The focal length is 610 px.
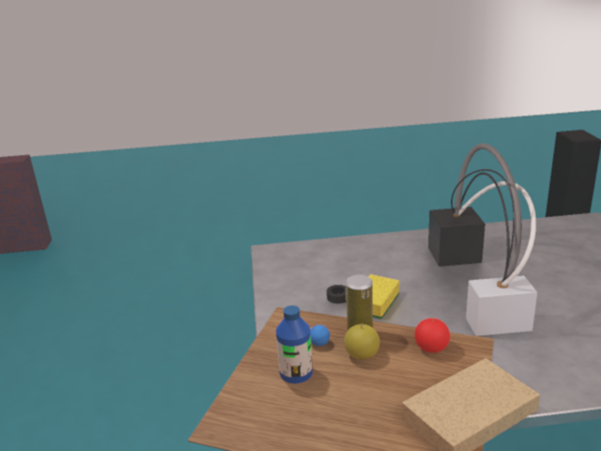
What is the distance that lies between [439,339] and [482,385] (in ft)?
0.438

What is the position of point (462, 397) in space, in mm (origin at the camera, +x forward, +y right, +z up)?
(1021, 273, -291)

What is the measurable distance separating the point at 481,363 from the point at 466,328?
16.6 centimetres

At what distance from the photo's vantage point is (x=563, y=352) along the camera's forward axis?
1170mm

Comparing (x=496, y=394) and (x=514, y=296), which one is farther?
(x=514, y=296)

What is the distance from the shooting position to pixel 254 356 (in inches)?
47.69

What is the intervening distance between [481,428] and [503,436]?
1.373m

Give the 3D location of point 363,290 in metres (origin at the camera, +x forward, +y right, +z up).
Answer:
(1.173, 0.123, -0.127)

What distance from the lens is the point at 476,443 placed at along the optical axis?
961 millimetres

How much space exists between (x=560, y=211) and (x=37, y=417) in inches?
84.89

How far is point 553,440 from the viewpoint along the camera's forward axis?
214.8cm

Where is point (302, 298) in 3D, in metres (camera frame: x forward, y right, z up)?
(1.399, 0.006, -0.168)

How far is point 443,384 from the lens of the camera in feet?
3.453

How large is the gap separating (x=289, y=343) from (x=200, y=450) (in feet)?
4.297

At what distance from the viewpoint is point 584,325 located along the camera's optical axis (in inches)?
48.99

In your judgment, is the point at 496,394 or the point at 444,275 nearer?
the point at 496,394

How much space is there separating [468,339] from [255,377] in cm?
43.2

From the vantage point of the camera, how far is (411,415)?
3.299ft

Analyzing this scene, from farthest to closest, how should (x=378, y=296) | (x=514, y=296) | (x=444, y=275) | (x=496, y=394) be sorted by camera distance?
(x=444, y=275) → (x=378, y=296) → (x=514, y=296) → (x=496, y=394)

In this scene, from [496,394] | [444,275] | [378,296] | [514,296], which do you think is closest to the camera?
[496,394]

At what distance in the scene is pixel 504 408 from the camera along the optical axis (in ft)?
3.258

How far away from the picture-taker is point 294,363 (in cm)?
111.0

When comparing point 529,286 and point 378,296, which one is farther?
point 378,296
